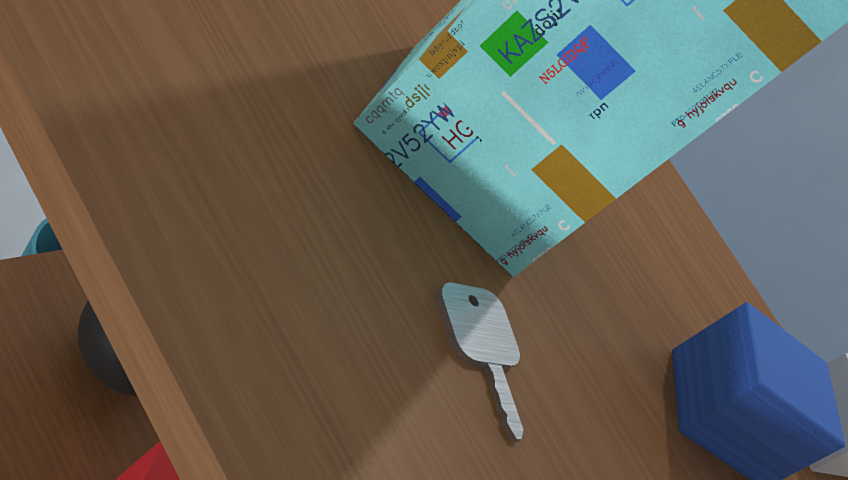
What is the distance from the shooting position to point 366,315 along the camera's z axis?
12.30 inches

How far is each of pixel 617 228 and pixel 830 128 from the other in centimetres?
266.0

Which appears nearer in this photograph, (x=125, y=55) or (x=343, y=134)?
(x=125, y=55)

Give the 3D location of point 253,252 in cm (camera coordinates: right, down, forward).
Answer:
(-4.3, 0.3, 29.7)

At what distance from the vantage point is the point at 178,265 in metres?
0.28

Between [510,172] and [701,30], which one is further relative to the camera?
[510,172]

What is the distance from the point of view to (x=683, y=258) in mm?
460

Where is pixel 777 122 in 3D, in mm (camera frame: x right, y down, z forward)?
(891, -296, 2947)

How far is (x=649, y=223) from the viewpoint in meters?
0.46

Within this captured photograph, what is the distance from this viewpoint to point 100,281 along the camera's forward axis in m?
0.27

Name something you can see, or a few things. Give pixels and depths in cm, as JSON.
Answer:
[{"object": "key", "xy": [482, 342], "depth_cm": 33.5}]

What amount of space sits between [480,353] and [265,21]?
12.1 cm

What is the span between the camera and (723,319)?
39.7 centimetres

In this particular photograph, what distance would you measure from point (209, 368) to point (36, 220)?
685 mm

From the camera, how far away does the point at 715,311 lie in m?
0.45

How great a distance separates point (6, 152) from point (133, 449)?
0.46m

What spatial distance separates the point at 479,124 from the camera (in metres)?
0.34

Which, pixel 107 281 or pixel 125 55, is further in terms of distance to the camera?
pixel 125 55
